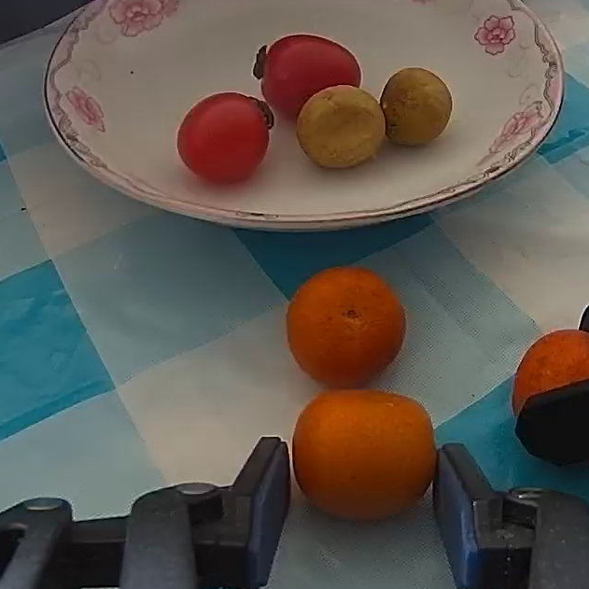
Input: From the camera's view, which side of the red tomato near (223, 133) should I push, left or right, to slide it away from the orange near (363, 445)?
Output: right
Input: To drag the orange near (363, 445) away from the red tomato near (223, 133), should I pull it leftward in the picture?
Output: no
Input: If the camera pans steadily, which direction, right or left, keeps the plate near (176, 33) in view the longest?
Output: left
